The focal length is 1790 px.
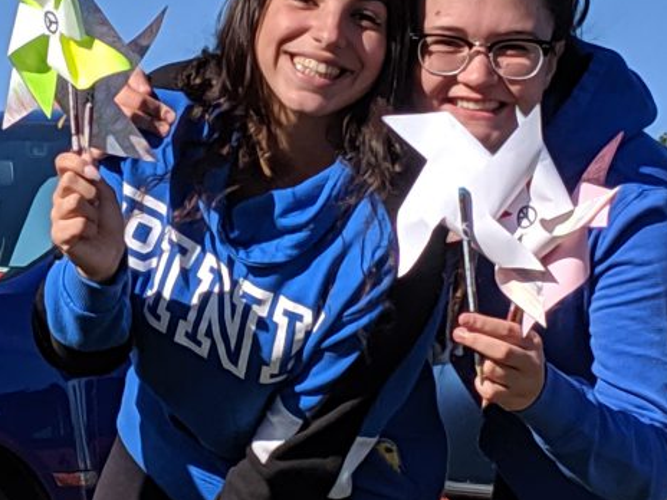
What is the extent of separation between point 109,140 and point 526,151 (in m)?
0.69

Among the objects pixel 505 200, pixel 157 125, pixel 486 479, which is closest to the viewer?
pixel 505 200

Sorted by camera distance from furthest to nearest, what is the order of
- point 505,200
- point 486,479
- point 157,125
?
point 486,479
point 157,125
point 505,200

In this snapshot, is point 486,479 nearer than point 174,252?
No

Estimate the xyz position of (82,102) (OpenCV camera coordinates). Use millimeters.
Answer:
(-408, -240, 2912)

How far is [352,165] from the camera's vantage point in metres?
3.13

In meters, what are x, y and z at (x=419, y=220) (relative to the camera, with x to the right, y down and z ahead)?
(0.13, -0.05, 2.78)

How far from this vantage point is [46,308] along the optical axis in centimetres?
316

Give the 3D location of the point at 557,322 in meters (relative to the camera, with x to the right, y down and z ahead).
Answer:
(0.38, 0.12, 3.05)

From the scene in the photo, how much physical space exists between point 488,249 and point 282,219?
0.57 meters

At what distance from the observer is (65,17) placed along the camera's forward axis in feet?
9.34

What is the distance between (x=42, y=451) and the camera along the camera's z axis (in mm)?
5306

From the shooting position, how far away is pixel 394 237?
3.08 m

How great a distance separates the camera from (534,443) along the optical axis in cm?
313

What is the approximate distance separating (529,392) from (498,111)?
611 millimetres

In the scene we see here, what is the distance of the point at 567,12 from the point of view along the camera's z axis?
3.16 meters

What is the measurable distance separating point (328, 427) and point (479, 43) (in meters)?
0.70

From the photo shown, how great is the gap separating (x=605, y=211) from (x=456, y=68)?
436 millimetres

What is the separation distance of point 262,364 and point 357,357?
0.17 meters

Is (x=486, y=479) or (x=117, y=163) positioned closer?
(x=117, y=163)

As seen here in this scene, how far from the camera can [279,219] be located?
3.15 metres

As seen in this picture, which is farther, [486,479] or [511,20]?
[486,479]

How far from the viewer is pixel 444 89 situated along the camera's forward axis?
3.09m
